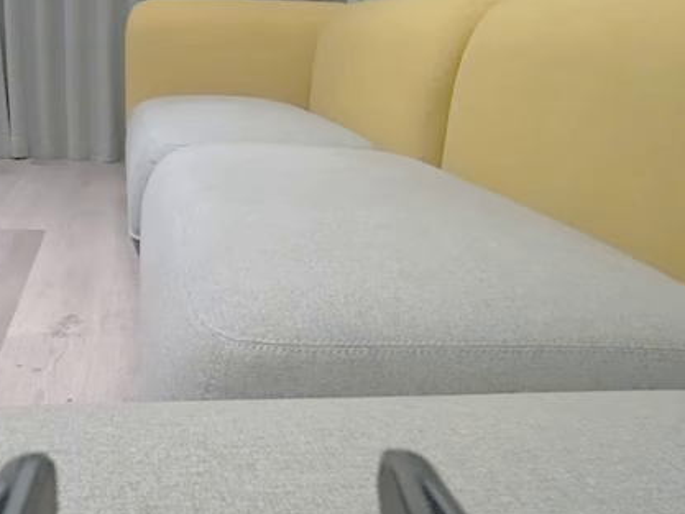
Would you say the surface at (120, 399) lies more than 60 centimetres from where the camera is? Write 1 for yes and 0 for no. 1
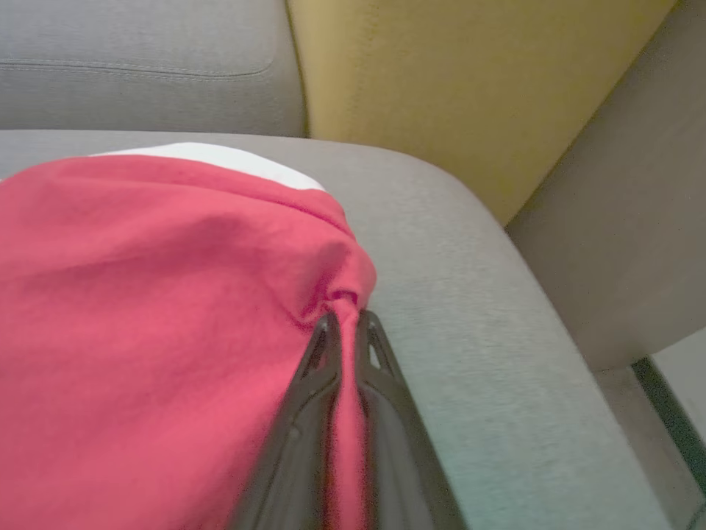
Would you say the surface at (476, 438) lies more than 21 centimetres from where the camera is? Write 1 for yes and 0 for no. 0
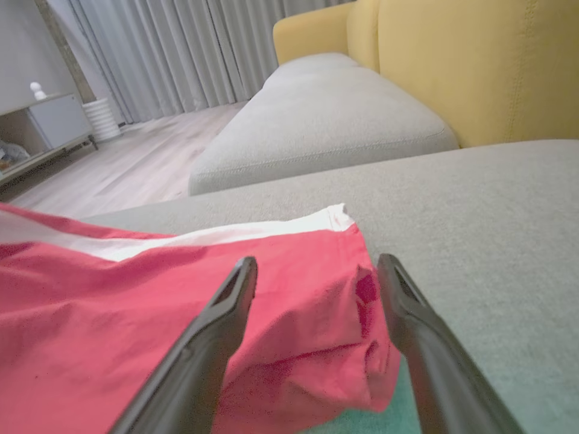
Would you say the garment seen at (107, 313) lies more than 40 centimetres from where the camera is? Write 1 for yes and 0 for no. 0
